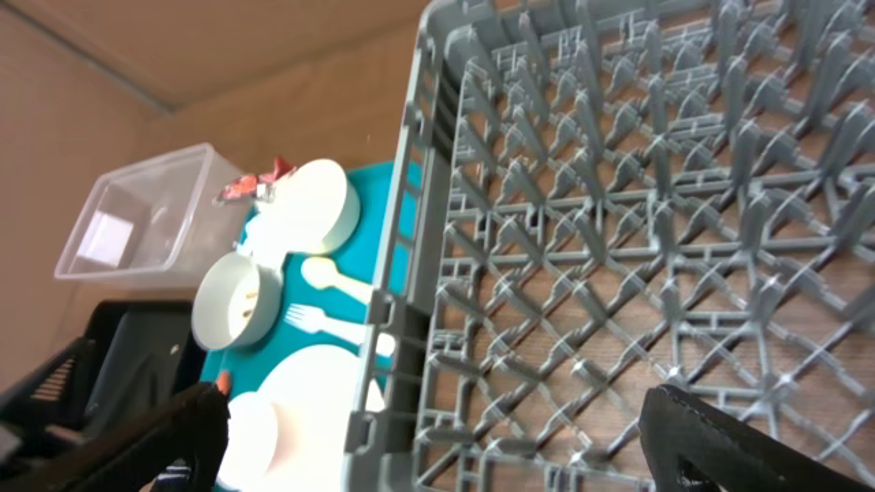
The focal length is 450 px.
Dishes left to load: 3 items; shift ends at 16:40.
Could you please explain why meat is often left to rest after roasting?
Resting lets the juices settle so that less is lost when the meat is cut.

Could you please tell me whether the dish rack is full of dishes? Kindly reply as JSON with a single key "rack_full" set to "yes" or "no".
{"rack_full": "no"}

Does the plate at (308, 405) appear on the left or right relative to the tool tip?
Left

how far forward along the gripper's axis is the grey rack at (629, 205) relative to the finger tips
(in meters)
Approx. 0.287 m

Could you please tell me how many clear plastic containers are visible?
There is one clear plastic container.

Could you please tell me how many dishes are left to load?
3 items

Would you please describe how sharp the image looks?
The image is somewhat soft and blurry.

